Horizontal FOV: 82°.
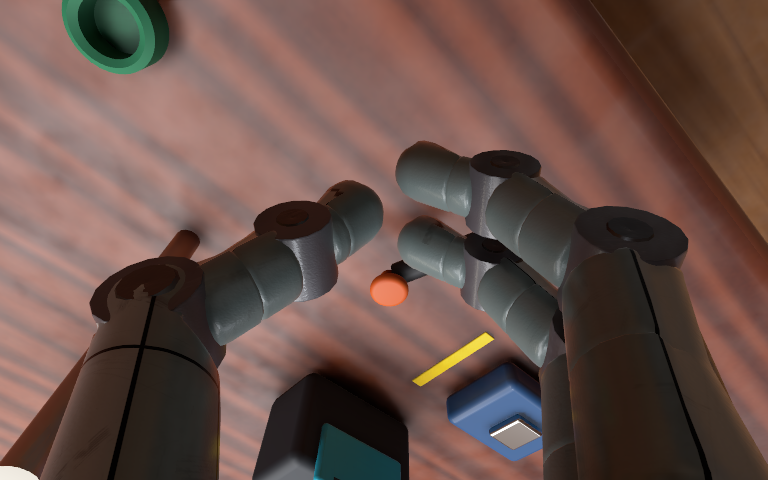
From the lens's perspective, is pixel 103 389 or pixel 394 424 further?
pixel 394 424

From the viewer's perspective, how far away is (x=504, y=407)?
15.16 inches

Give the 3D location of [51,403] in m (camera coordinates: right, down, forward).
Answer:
(-0.154, 0.076, 0.204)

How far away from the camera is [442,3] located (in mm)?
242

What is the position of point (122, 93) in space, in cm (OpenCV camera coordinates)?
(-16.3, -9.1, 27.4)

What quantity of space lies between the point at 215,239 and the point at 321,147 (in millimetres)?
114

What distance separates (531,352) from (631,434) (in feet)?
0.167

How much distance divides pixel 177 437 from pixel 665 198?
0.335 meters

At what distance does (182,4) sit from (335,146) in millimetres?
115

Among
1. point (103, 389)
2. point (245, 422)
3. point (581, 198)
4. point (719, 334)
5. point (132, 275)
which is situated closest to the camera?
point (103, 389)

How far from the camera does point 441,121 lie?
0.278 meters

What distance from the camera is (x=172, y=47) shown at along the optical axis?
0.258 meters

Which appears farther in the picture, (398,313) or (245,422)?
(245,422)

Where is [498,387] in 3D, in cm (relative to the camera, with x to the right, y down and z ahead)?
(9.9, 12.7, 37.8)

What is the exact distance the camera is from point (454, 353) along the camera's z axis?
392 millimetres

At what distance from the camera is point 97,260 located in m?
0.347

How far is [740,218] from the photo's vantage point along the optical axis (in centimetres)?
32.0

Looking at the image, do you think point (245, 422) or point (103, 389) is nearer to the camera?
point (103, 389)

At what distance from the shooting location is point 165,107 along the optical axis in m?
0.278

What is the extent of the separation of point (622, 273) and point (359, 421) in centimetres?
38.2

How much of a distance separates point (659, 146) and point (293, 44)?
238 millimetres

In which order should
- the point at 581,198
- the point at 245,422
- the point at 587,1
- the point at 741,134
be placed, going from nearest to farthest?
the point at 587,1, the point at 581,198, the point at 245,422, the point at 741,134

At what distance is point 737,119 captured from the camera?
1.048m
